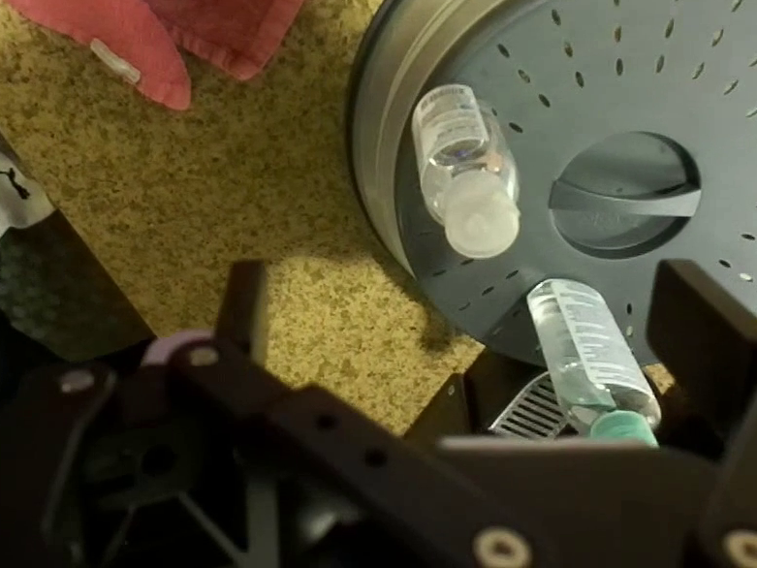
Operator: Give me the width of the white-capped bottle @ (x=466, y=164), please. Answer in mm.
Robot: Approx. 34 mm.
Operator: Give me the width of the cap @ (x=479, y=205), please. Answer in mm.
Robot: Approx. 24 mm.
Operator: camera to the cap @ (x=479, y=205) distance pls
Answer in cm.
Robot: Approx. 23.1 cm.
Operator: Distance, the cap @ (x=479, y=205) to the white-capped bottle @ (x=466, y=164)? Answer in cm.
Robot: Approx. 2.1 cm.
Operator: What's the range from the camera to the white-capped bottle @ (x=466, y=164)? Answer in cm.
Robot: Approx. 24.6 cm.
